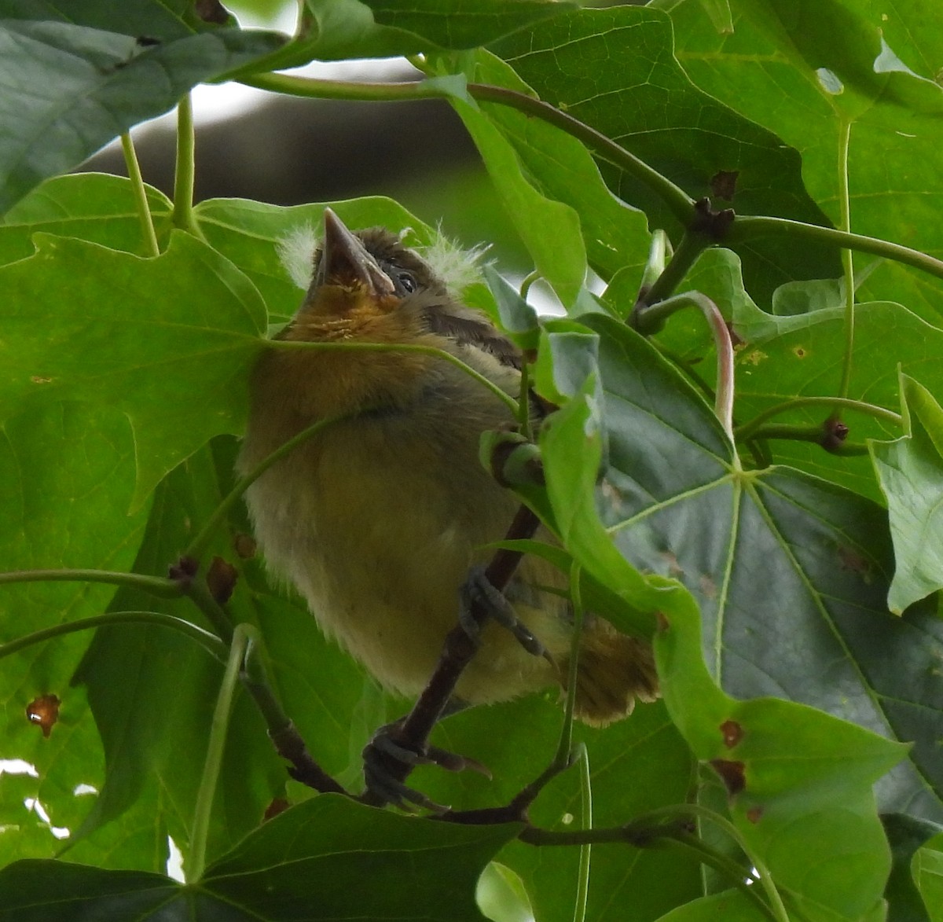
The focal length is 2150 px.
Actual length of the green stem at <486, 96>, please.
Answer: 8cm
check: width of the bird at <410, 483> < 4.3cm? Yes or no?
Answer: no
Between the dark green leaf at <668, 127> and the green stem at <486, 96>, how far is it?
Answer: 7cm
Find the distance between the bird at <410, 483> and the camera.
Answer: 47cm
